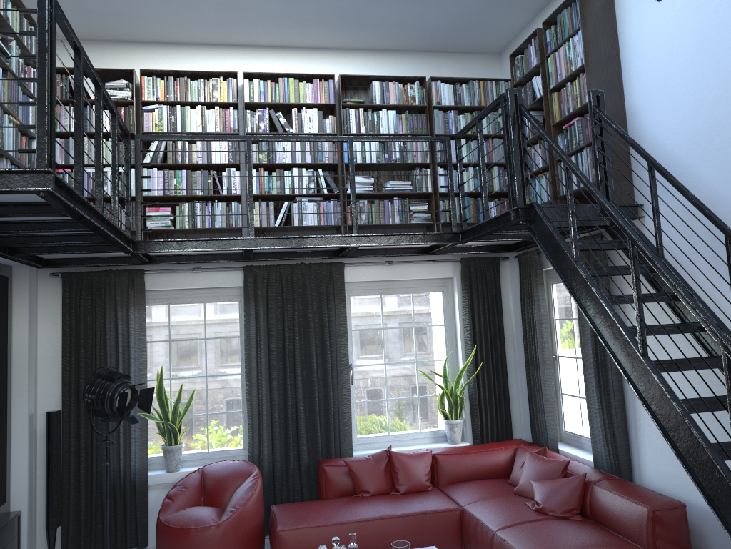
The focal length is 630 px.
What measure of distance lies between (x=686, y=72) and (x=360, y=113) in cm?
291

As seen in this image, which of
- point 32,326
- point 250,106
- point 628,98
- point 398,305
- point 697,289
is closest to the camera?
point 697,289

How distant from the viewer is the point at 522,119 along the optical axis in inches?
170

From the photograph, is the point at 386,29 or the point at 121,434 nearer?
the point at 121,434

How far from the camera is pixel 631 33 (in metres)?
4.48

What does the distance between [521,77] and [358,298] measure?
8.32 ft

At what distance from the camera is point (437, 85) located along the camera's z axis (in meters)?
6.20

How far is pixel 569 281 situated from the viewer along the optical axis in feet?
12.4

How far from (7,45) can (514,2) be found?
4004 millimetres

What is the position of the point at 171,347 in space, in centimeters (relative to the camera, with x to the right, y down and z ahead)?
(-178, 90, 580)

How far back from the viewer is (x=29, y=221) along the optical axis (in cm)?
367

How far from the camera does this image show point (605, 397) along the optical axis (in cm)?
473

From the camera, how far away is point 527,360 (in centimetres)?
597

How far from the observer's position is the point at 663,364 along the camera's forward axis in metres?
3.13

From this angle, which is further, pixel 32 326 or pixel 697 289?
pixel 32 326

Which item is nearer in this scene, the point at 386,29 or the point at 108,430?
the point at 108,430

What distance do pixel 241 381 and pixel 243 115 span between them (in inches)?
98.8

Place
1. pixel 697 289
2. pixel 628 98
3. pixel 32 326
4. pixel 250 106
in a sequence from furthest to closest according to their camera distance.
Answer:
pixel 250 106
pixel 32 326
pixel 628 98
pixel 697 289

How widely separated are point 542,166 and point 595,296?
1965 millimetres

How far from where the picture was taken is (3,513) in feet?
15.9

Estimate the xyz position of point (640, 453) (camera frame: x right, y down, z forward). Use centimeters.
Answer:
(197, 146, 452)

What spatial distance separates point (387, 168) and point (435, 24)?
1402 mm

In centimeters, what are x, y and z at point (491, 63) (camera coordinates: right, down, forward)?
(132, -195, 664)
